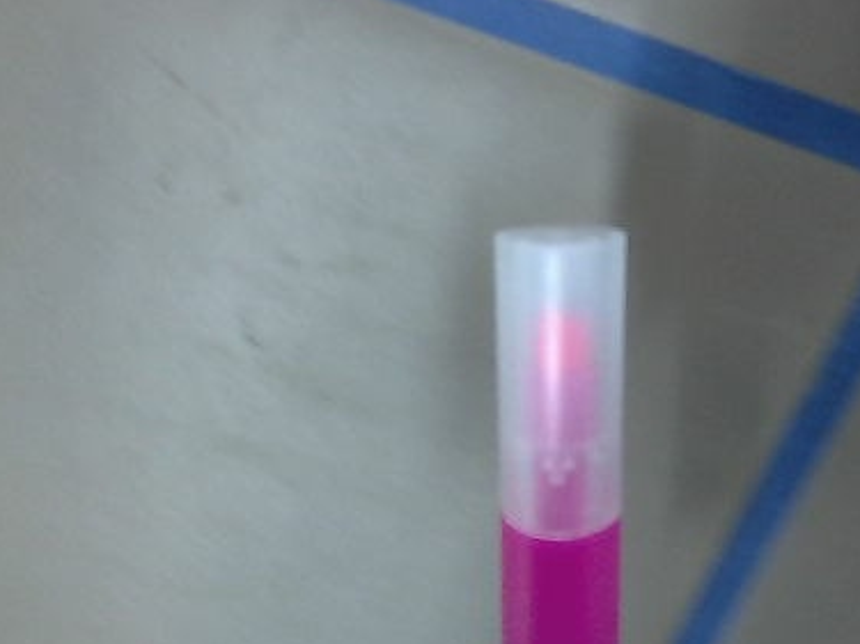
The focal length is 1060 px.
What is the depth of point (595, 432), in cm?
14.0
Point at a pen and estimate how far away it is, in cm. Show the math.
Location: (560, 276)
Opposite edges: (503, 561), (618, 561)
Span in pixels = 618 - 503 = 115 px
True span ~ 1.6 cm
Distance from the camera = focal length * true span / span in pixels = 1060 * 1.6 / 115 = 14.7 cm
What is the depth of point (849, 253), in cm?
21.9
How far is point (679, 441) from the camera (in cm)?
23.5
